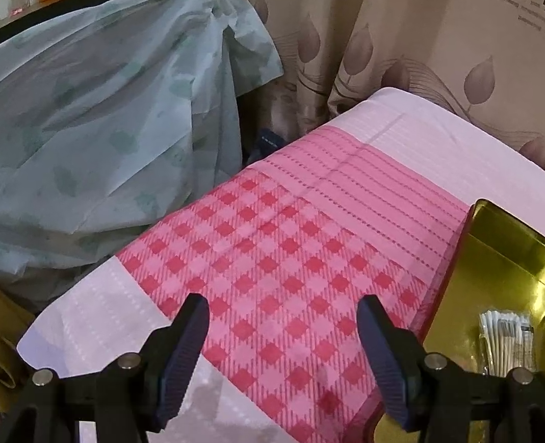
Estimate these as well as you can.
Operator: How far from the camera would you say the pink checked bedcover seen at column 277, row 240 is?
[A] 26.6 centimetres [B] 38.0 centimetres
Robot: [A]
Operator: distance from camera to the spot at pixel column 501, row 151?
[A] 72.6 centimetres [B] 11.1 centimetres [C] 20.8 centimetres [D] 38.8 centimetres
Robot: [D]
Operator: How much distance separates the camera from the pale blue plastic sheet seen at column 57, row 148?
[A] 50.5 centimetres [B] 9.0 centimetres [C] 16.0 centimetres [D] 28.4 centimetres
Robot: [A]
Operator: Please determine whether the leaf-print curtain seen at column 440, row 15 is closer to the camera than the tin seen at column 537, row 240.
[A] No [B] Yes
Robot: [A]
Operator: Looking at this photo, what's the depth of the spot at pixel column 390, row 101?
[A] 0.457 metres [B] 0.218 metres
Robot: [A]
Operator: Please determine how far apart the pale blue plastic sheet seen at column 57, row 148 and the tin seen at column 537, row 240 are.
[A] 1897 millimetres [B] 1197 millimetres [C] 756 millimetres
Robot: [C]
